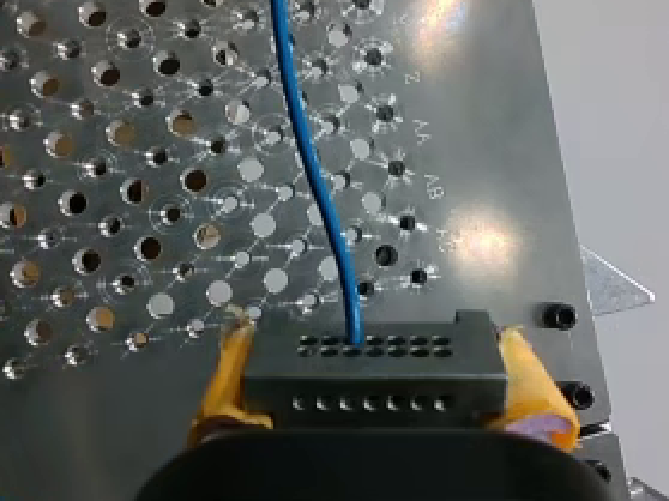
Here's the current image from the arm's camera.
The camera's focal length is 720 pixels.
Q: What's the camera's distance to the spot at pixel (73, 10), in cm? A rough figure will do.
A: about 24 centimetres
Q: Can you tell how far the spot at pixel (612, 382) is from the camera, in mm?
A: about 285 millimetres
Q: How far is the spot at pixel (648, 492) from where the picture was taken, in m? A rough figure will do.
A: about 0.29 metres
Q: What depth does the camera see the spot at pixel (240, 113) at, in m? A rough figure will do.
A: about 0.25 metres
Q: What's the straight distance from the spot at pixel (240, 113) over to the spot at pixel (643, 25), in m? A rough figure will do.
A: about 0.16 metres
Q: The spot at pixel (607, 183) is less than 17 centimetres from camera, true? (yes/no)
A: no
